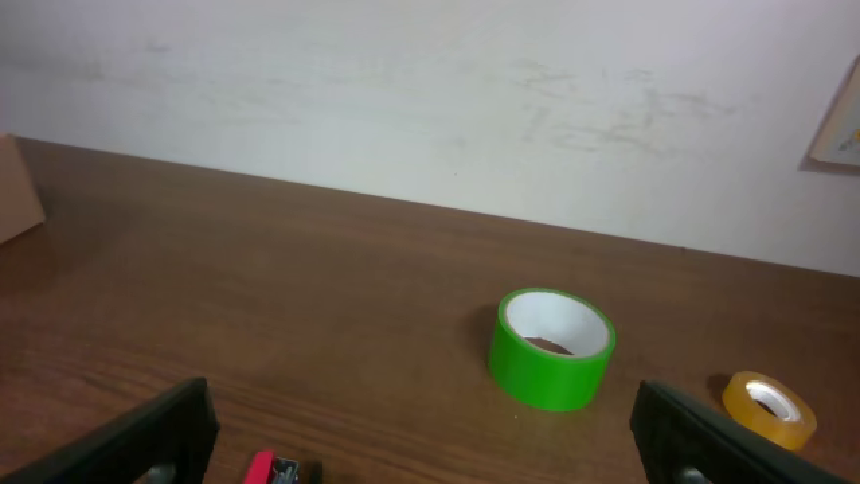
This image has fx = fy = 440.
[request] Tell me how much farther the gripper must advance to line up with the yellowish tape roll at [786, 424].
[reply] 15.6 centimeters
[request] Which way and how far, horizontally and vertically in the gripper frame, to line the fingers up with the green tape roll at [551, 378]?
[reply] right by 8.8 centimeters, down by 14.5 centimeters
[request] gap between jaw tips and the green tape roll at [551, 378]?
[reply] 23.9 centimeters
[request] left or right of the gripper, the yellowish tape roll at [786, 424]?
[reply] right
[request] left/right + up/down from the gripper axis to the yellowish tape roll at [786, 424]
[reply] right by 25.6 centimeters, down by 17.5 centimeters
